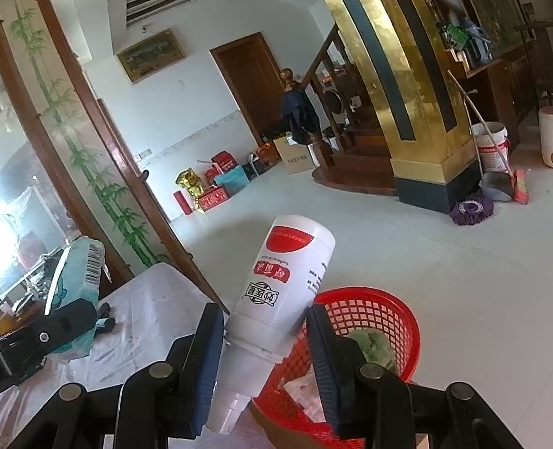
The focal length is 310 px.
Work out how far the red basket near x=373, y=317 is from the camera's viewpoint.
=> Roughly 39.6 cm
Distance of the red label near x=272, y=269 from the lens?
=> Roughly 11.5 cm
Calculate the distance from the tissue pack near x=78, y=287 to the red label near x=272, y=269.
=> Roughly 13.6 cm
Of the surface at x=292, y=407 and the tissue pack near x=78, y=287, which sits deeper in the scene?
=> The surface at x=292, y=407
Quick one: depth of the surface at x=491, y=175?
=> Roughly 168.2 cm
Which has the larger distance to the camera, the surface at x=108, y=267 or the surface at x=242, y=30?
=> The surface at x=242, y=30
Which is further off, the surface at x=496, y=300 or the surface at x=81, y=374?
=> The surface at x=496, y=300
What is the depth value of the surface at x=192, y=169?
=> Roughly 443.9 cm
